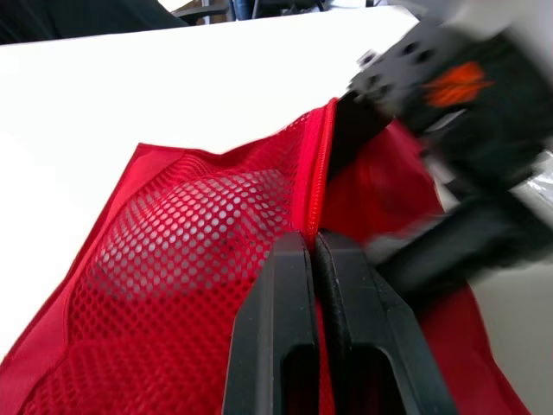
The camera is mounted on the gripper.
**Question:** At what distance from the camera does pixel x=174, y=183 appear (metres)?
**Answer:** Somewhere near 0.165 m.

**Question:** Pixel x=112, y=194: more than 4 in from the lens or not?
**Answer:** Yes.

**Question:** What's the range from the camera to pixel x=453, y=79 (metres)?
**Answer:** 0.102 m.

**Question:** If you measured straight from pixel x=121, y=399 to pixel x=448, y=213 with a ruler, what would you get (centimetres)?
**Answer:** Straight line: 11.4 cm.

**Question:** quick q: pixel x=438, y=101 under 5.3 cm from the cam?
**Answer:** No.

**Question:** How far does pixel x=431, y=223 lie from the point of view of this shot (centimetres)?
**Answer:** It's about 10.7 cm away.

